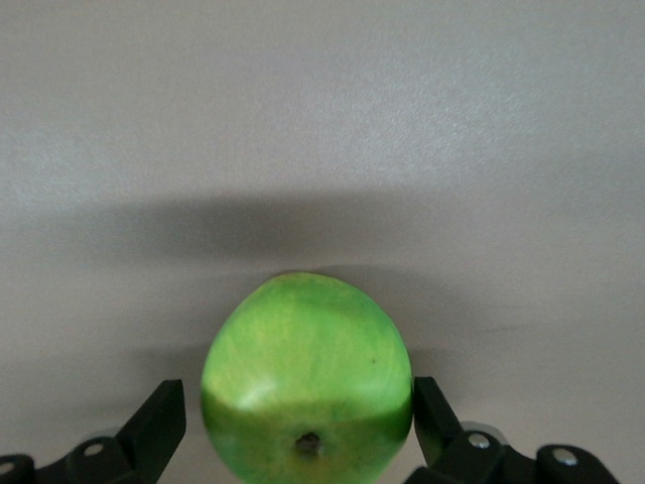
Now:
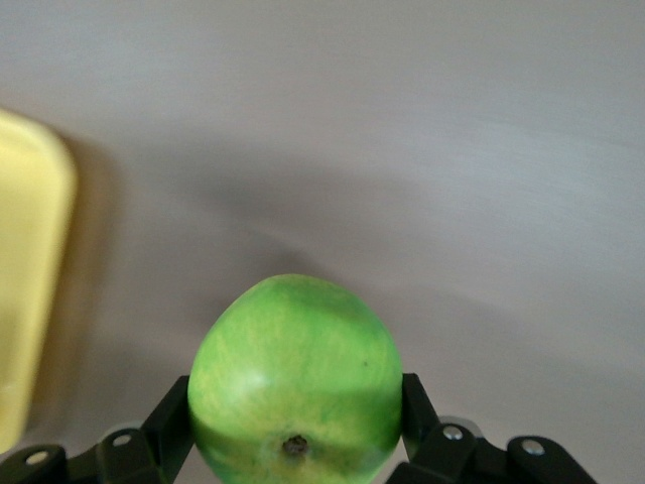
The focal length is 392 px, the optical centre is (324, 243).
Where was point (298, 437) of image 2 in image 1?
moved
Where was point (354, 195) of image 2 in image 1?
out of view
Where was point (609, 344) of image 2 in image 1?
[222, 270]
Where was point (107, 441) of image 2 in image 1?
on the gripper
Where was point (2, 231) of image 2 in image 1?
out of view
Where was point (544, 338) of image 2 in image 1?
[145, 298]
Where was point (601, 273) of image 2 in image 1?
[156, 182]
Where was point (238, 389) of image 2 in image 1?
moved
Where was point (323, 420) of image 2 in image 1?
moved
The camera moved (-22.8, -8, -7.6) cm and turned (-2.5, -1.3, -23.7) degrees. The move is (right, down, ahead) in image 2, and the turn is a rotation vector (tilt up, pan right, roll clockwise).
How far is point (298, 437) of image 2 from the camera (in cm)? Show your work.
Match in image 1: it moved, so can't triangulate
Estimated depth ≈ 12.3 cm
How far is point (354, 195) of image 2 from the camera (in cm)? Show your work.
Match in image 1: out of view, so can't triangulate
Estimated depth ≈ 25.9 cm
